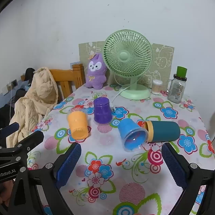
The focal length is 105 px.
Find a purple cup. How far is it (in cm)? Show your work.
Location: (102, 110)
Edge pixels: (102, 97), (103, 124)
Size in pixels = sqrt((103 - 102)^2 + (124 - 97)^2) = 27 px
True size ≈ 9.3 cm
Distance = focal length * true size / size in pixels = 105 * 9.3 / 27 = 36.2 cm
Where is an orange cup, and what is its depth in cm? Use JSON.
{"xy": [78, 126], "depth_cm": 28.9}
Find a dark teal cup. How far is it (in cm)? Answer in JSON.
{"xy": [163, 131], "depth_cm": 28.2}
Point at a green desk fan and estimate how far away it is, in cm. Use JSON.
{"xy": [128, 64], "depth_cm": 38.7}
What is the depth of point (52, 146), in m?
0.283
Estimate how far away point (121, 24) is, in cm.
44.2
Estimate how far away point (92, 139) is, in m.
0.317
